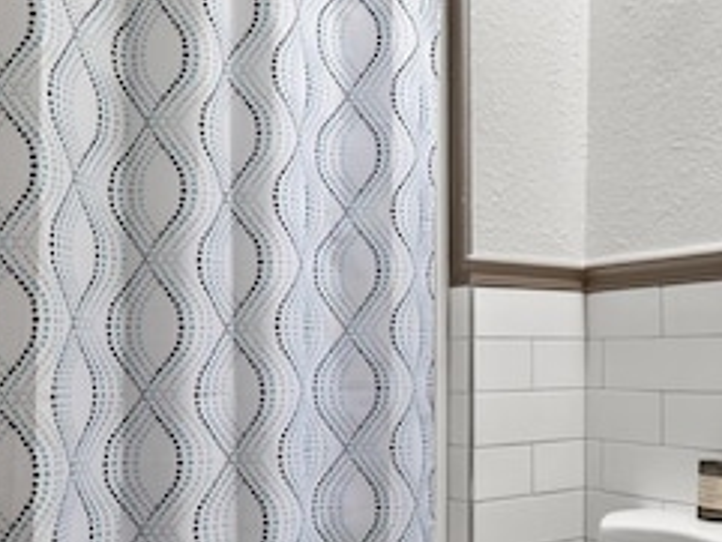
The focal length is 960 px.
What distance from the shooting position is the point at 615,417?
6.09ft

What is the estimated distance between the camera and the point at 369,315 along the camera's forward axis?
1.72 metres

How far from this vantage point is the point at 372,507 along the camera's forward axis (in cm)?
170

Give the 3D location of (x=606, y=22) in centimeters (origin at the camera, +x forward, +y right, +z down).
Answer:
(193, 51, -51)

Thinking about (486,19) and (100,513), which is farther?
(486,19)

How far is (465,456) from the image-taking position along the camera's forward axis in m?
1.82

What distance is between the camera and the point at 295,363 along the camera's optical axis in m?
1.63

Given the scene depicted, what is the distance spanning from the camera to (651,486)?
1760 mm

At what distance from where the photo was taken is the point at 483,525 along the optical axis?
180 cm

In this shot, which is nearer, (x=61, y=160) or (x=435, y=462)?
(x=61, y=160)

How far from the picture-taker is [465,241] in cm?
185

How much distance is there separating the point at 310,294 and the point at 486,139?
0.51 meters

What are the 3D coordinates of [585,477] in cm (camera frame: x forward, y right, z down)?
(193, 47, 43)

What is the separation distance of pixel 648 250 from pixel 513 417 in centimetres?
42

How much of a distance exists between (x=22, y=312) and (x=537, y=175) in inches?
39.0

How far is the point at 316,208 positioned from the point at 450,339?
396 mm

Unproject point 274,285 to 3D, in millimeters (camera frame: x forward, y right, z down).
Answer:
(1607, -131, 26)

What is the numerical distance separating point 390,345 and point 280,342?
217 millimetres

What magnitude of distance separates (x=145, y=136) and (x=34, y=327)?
1.07 feet

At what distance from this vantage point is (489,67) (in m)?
1.90
